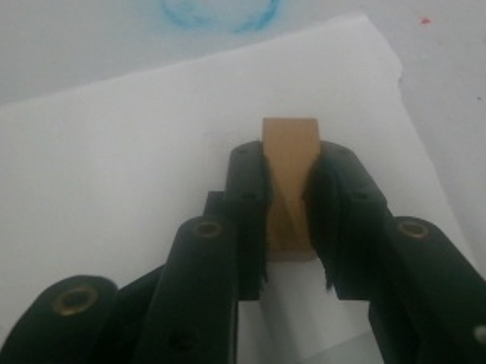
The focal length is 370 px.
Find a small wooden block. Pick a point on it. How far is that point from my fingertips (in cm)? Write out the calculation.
Where the fingertips would meet: pixel (287, 183), depth ≈ 11.2 cm
Small wooden block: pixel (290, 133), depth ≈ 9.7 cm
Ahead = object depth - fingertip depth = 9.7 - 11.2 = -1.5 cm
Right of the fingertips ≈ 0.0 cm
Down from the fingertips ≈ -1.4 cm
Distance = √(ahead² + right² + down²) = √((-1.5)² + 0.0² + (-1.4)²) = 2.1 cm
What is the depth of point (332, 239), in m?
0.079
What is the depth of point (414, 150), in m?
0.126
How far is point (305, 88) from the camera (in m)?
0.133
